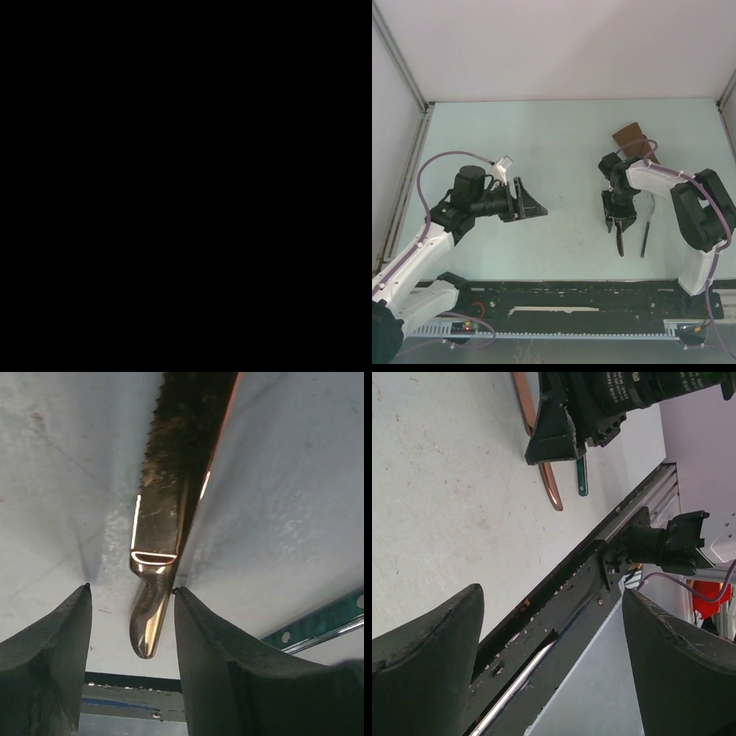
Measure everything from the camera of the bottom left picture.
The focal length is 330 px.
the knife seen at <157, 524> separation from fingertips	5 cm
